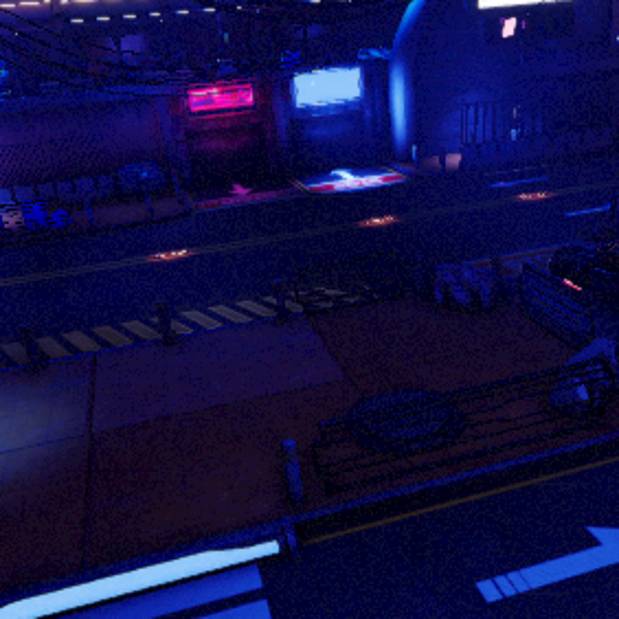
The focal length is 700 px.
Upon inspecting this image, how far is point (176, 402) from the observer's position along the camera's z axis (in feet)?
45.4

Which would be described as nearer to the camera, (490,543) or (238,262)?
(490,543)

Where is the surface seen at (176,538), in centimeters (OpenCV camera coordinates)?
(-186, 329, 996)

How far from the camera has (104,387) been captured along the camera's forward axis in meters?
14.9

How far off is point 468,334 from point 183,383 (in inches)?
245

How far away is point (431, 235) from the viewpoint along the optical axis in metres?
23.3

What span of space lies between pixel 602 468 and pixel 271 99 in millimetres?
27735

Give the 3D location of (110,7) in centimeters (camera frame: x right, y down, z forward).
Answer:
(-964, -1473, 3639)

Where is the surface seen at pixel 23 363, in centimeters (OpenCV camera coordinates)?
(-670, 134, 1703)

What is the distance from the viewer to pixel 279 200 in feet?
100

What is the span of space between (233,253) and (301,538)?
1496 centimetres

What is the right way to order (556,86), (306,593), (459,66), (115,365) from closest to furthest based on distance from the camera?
(306,593) → (115,365) → (556,86) → (459,66)

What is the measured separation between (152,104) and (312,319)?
20.3 metres

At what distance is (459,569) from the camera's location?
8.94m

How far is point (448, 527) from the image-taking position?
972cm

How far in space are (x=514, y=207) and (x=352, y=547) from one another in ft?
61.7

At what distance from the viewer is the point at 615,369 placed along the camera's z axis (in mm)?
12260

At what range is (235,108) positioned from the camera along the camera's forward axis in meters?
34.1

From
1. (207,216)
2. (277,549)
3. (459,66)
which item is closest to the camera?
(277,549)

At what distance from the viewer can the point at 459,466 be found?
35.2 ft

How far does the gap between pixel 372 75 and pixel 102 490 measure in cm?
2881

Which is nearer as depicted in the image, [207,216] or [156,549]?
[156,549]
